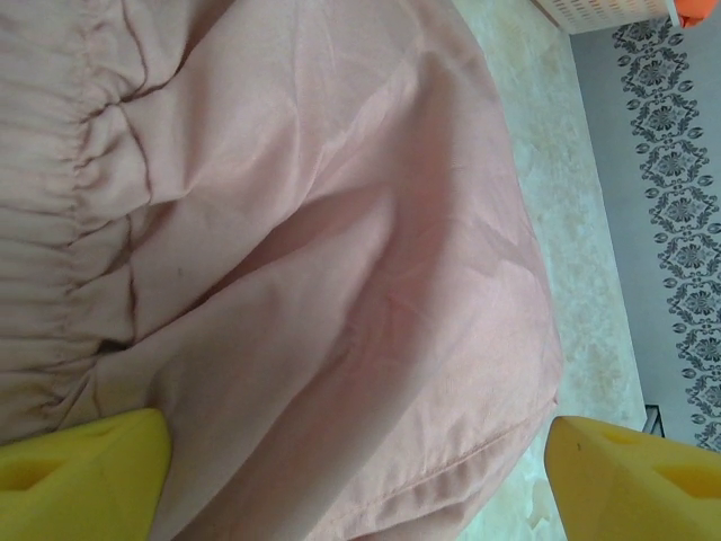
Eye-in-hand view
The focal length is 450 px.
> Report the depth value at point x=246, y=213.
112 mm.
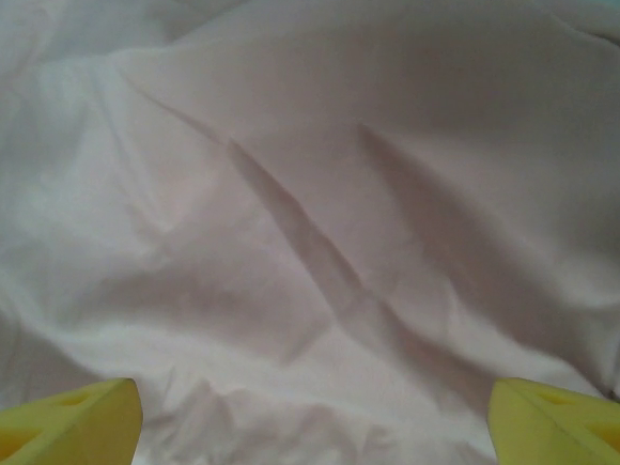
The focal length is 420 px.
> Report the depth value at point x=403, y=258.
165 mm.
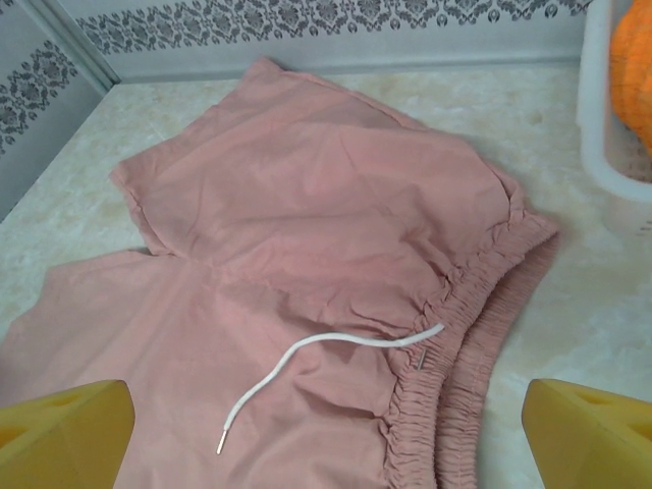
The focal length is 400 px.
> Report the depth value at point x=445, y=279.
335 mm.
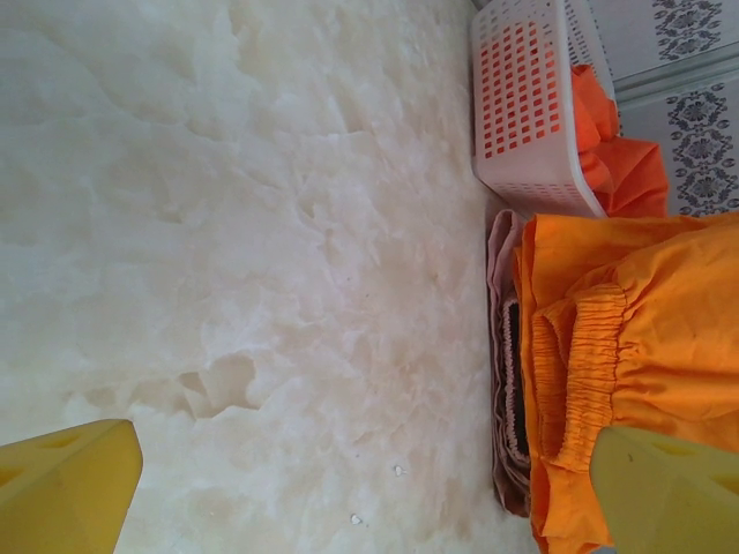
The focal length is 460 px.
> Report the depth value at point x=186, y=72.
205 mm.
